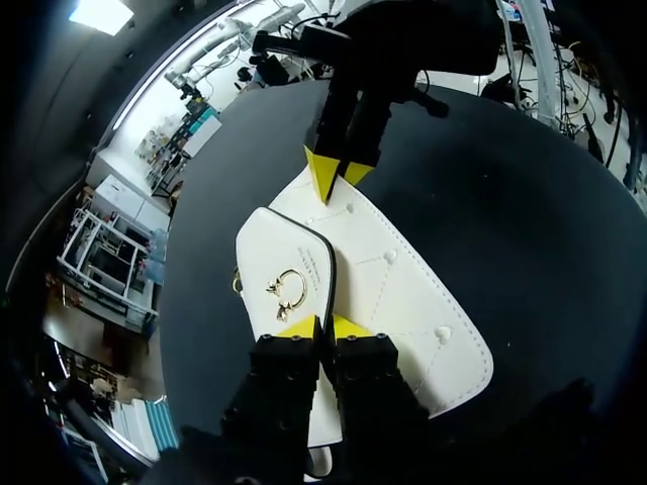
- Where in the image can you see the bag?
- [394, 283]
